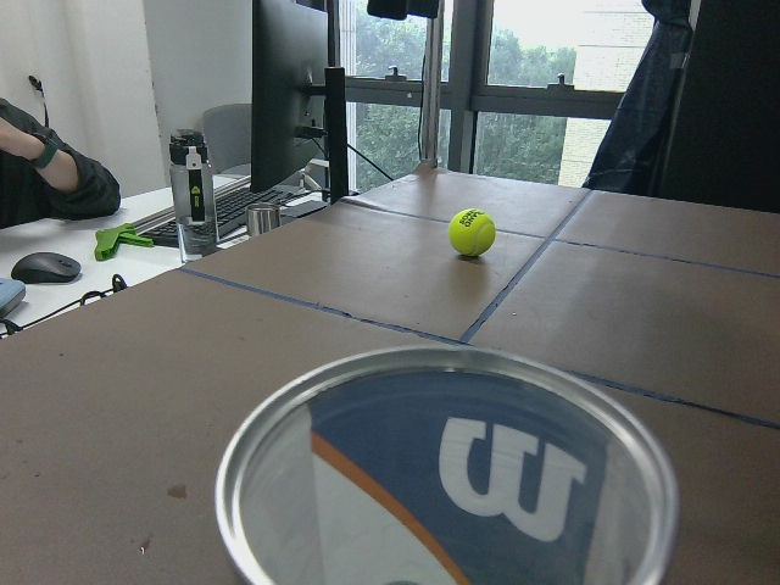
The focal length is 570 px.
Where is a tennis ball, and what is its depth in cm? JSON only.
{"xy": [472, 228], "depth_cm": 78.2}
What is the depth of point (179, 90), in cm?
224.5
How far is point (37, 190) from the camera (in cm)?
123.2
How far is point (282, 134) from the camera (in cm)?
105.5
